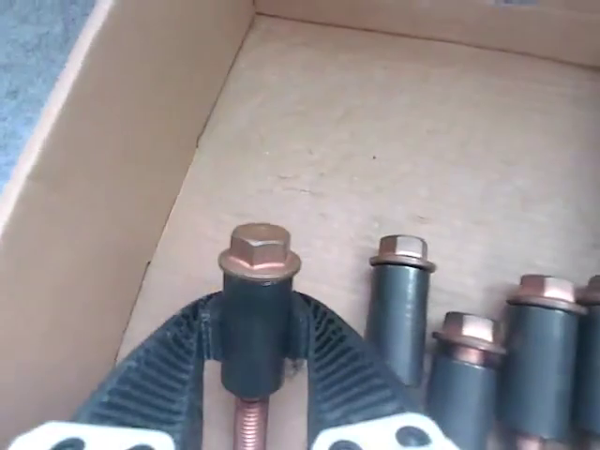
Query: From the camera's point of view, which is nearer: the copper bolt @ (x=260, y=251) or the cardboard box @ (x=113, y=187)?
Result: the copper bolt
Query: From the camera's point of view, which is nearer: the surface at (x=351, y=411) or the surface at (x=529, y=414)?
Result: the surface at (x=351, y=411)
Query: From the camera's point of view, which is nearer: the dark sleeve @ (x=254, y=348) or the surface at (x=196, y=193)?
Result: the dark sleeve @ (x=254, y=348)
